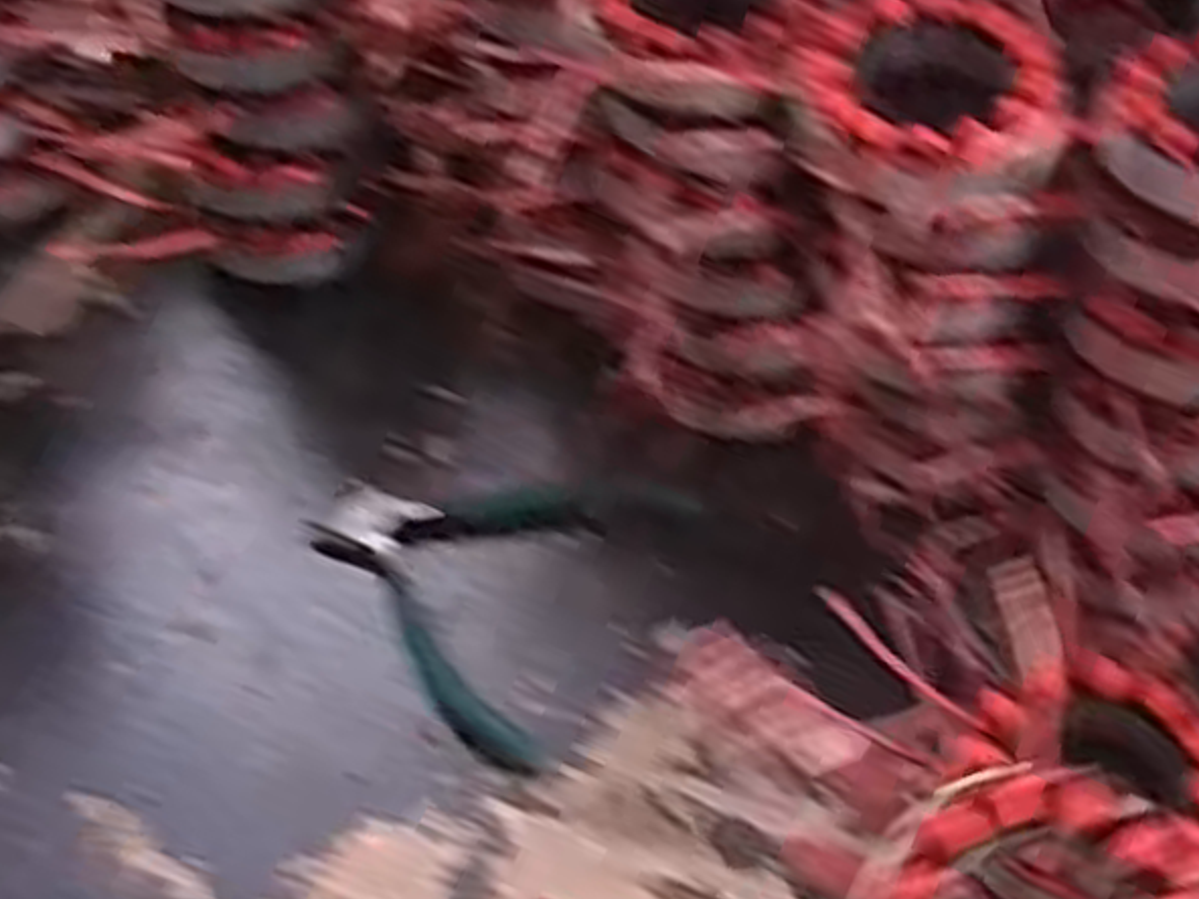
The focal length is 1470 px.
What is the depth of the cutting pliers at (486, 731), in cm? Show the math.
Edges: (328, 515), (698, 515)
True size across the view ≈ 14.3 cm
Apparent size = 698 − 328 = 370 px
Distance = focal length × true size / apparent size = 1470 × 14.3 / 370 = 56.8 cm
